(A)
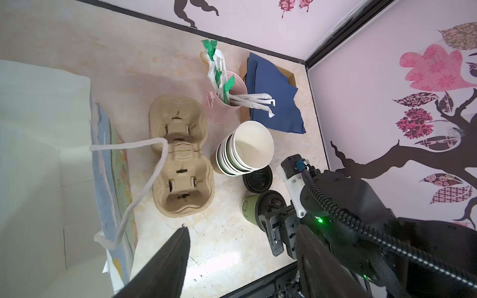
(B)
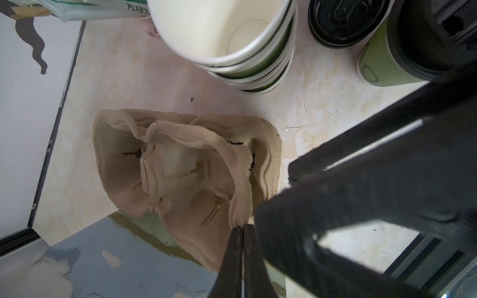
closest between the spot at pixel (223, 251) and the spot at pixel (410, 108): The spot at pixel (410, 108)
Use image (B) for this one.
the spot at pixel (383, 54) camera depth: 0.166 m
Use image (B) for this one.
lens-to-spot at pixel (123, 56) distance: 0.336 m
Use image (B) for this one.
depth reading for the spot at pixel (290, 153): 0.276 m
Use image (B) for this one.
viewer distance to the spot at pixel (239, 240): 0.080 m
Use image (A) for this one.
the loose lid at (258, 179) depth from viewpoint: 0.503 m
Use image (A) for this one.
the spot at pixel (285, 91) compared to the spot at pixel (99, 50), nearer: The spot at pixel (99, 50)
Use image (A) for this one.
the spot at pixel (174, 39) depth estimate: 0.514 m
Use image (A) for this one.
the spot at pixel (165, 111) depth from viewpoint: 0.336 m
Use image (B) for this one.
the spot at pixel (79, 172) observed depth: 0.392 m
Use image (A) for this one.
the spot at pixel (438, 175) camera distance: 0.481 m
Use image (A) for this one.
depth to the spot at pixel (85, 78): 0.159 m
